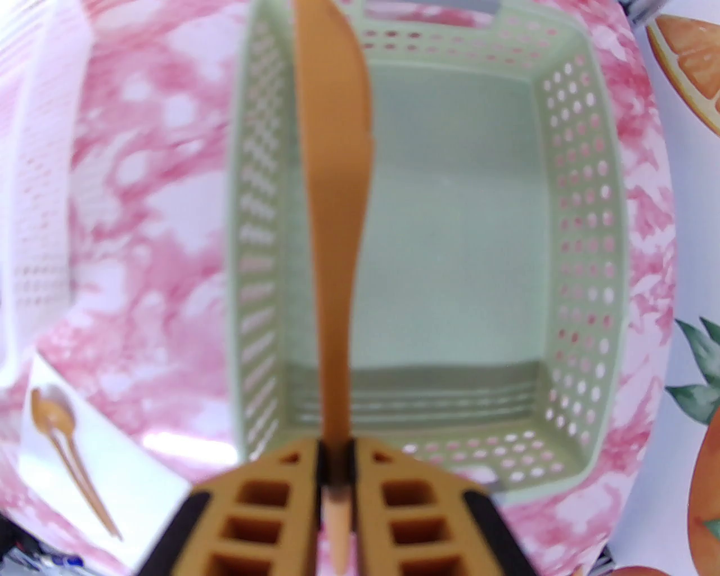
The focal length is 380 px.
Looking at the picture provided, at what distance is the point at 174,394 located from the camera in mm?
251

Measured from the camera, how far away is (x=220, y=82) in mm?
245

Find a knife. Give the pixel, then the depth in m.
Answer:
(332,169), 0.063 m

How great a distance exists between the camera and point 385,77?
0.24 meters

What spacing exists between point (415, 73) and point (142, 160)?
0.699 ft

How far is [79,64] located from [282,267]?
0.28 m

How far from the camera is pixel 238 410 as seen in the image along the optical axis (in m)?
0.17

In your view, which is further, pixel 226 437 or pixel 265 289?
pixel 226 437

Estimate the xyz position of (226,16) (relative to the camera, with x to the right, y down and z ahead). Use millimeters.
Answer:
(-93, -211, 244)

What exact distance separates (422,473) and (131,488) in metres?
0.32

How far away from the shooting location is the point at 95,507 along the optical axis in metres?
0.26

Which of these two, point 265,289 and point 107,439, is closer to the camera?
point 265,289

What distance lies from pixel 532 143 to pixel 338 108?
0.776 feet

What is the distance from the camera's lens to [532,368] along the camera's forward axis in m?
0.24

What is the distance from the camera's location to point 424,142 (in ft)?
0.79

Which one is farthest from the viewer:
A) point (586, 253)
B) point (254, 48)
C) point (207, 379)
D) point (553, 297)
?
point (207, 379)

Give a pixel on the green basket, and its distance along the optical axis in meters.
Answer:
(585, 225), 0.190 meters

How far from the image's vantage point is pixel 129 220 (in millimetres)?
249

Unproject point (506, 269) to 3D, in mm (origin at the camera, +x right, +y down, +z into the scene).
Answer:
(115, -2, 239)
